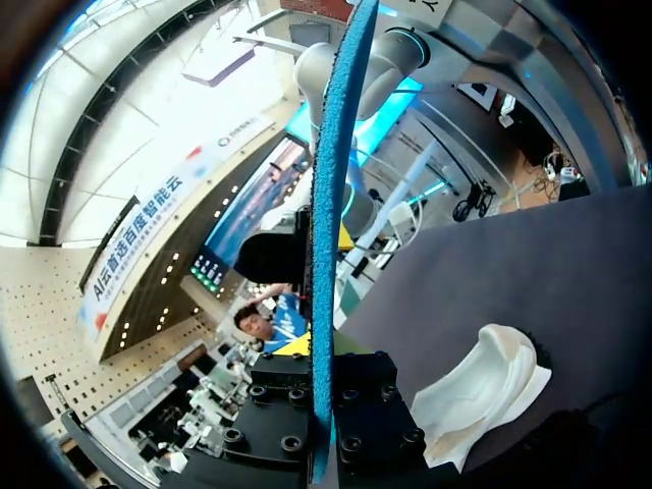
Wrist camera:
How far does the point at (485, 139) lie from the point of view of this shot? 125.0 centimeters
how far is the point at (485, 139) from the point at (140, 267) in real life 751.0 centimeters
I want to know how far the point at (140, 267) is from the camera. 448.9 centimeters
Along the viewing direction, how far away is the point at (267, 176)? 630.9 centimeters
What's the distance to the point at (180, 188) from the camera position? 587.8 centimeters
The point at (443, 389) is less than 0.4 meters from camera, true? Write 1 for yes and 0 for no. 1
